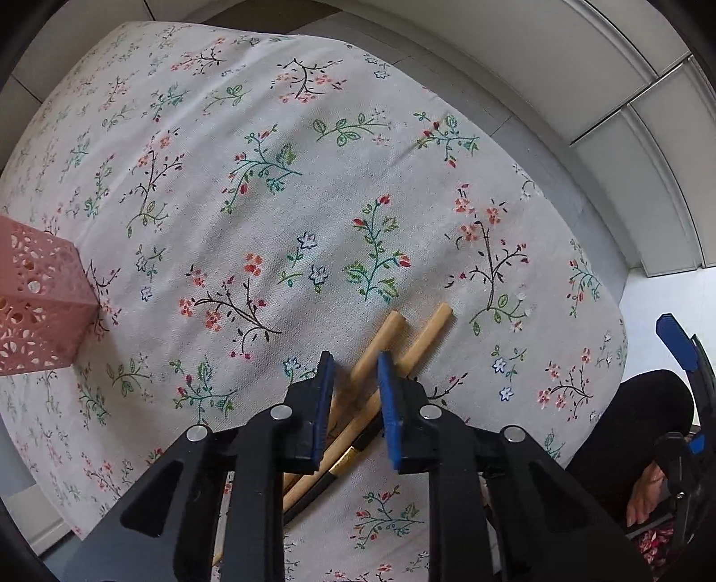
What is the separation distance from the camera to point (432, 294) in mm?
133

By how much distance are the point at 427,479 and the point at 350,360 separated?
8.4 centimetres

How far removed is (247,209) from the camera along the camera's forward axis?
130 millimetres

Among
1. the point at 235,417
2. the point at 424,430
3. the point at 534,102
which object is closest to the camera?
the point at 424,430

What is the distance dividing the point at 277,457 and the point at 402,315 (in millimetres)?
87

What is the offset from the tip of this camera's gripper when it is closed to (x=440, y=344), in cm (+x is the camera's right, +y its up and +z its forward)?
(4.1, 1.0, 0.1)

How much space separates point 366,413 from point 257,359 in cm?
5.8

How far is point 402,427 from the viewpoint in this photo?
7.4 cm

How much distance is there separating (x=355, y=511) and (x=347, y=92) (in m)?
0.249

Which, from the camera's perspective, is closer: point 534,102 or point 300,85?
point 300,85

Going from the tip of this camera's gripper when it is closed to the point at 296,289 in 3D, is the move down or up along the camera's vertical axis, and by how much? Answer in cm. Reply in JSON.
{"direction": "up", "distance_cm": 3.7}

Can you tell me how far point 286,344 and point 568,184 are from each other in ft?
2.433

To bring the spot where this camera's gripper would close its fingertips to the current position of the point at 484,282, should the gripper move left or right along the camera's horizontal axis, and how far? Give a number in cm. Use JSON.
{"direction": "right", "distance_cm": 6.7}

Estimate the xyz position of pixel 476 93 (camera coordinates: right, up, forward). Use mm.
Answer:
(293, 494, 504)

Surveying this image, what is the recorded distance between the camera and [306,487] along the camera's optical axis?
116 millimetres

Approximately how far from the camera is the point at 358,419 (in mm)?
123

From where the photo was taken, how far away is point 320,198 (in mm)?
133

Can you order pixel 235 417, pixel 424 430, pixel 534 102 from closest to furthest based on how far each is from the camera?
1. pixel 424 430
2. pixel 235 417
3. pixel 534 102

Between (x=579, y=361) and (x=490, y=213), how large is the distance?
0.380 feet

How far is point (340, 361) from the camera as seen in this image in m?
0.128

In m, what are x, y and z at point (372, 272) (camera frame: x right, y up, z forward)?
(0.007, 0.010, 0.132)

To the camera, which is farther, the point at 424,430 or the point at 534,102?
the point at 534,102

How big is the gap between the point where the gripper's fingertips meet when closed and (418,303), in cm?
4.2

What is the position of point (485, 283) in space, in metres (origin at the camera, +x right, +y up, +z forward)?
(0.067, 0.006, 0.135)

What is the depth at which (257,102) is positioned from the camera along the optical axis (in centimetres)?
13.5

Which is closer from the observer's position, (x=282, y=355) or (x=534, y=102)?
(x=282, y=355)

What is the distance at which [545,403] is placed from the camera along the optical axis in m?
0.133
